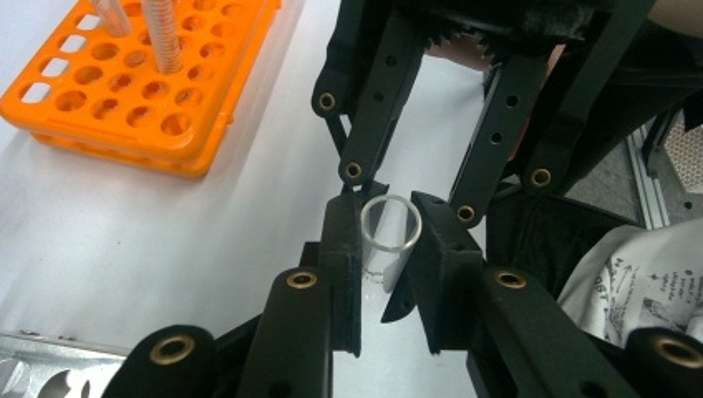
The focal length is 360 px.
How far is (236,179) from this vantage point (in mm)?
269

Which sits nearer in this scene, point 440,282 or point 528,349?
point 528,349

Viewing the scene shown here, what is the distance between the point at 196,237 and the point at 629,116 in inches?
17.93

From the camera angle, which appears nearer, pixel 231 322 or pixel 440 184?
pixel 231 322

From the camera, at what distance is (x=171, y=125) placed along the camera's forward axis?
9.19 inches

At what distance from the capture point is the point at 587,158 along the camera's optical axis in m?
0.47

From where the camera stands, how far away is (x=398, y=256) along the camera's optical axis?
0.310 feet

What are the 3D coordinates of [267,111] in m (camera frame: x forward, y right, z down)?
(0.298, -0.068, -0.072)

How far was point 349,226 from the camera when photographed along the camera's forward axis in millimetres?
88

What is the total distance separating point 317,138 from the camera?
0.29m

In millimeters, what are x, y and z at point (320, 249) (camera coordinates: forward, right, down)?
(80, -6, 11)

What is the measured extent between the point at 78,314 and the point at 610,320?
1.367 feet

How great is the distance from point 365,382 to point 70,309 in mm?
187

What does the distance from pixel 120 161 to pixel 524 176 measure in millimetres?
258

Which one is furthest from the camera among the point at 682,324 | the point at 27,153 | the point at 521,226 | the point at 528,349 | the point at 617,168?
the point at 617,168

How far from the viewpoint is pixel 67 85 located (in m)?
0.23

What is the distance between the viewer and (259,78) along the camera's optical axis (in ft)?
1.02
